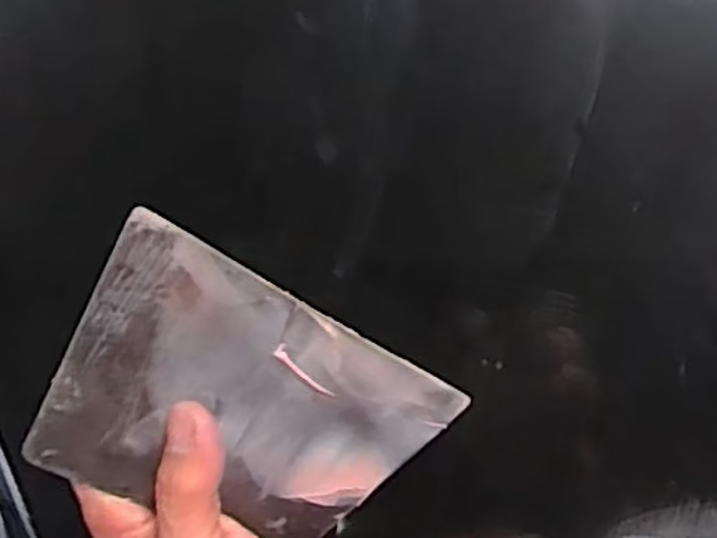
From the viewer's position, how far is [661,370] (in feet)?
1.13

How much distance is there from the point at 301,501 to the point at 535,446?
0.10 meters

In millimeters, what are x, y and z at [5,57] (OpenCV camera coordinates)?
(-155, -94, 378)

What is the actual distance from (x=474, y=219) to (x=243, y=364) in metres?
0.12

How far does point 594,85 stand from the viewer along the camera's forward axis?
1.124ft

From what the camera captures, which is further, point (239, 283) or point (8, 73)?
point (8, 73)

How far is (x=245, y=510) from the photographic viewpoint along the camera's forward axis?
32.1 centimetres

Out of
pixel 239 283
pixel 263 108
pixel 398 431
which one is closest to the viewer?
pixel 239 283

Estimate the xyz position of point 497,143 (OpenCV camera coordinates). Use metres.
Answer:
(0.060, -0.054, 0.351)

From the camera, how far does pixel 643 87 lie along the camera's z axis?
33.8 centimetres

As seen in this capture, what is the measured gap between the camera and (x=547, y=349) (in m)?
0.35

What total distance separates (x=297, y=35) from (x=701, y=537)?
275mm

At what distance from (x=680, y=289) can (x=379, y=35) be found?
16.9 centimetres

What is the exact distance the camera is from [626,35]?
339 mm

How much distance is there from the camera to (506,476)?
1.172 ft

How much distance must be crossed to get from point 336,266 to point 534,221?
0.09 metres

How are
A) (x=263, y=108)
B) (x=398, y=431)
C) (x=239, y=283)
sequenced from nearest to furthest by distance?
(x=239, y=283), (x=398, y=431), (x=263, y=108)

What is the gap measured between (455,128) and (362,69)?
0.05 m

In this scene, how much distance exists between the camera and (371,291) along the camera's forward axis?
14.07 inches

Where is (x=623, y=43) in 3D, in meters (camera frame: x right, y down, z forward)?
(0.113, -0.096, 0.340)

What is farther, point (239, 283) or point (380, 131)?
point (380, 131)

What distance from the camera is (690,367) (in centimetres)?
34.3
